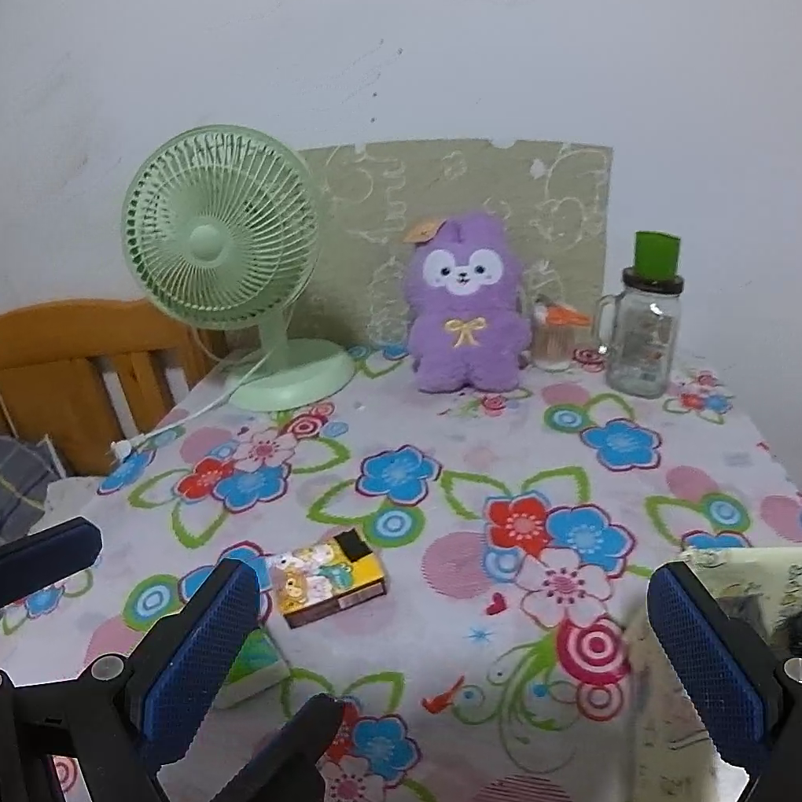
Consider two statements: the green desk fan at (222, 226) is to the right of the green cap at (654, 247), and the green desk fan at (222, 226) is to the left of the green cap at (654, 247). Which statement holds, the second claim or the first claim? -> the second claim
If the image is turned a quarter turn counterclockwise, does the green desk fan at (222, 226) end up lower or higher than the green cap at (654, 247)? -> lower
